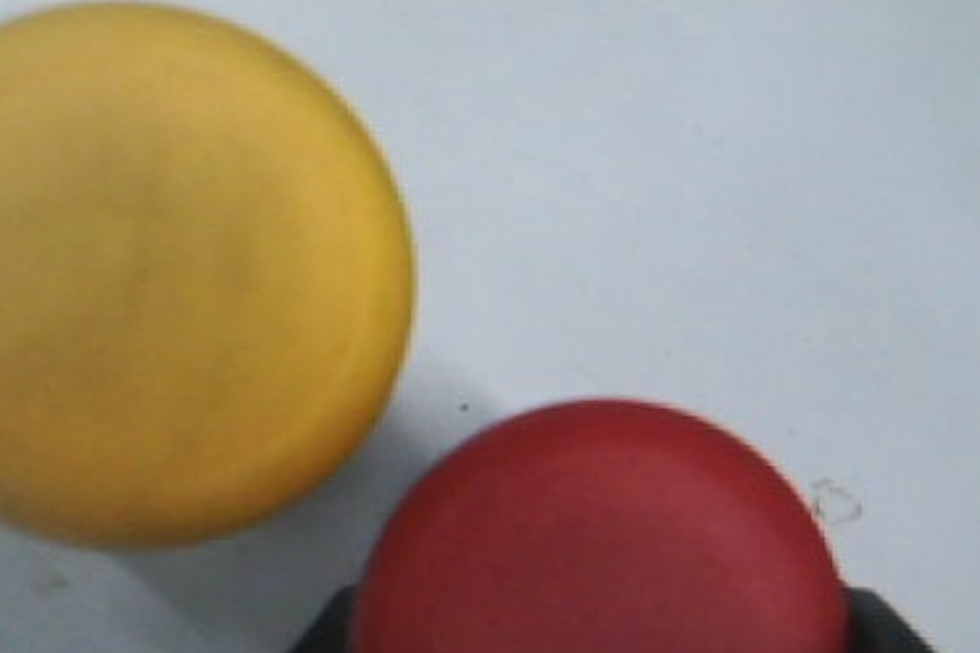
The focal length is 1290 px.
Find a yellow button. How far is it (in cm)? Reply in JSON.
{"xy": [127, 288], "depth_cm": 8.9}
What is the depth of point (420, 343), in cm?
17.3
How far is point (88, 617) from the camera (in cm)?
15.5
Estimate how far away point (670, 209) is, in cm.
18.8
